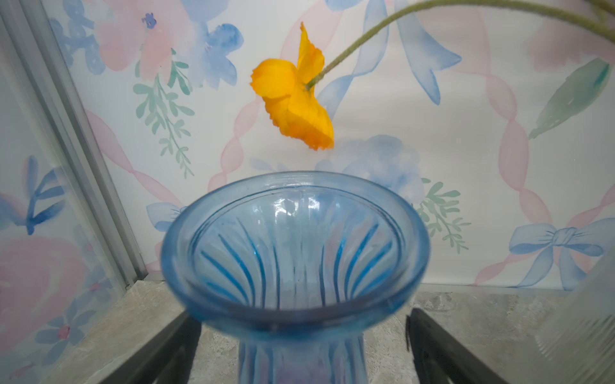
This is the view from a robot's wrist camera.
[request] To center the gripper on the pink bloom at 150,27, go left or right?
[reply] left
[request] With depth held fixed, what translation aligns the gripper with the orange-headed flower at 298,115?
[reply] left 0.0 in; up 2.8 in
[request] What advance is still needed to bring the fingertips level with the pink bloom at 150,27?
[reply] approx. 9.7 in
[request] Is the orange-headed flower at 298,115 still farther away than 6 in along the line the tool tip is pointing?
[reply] no
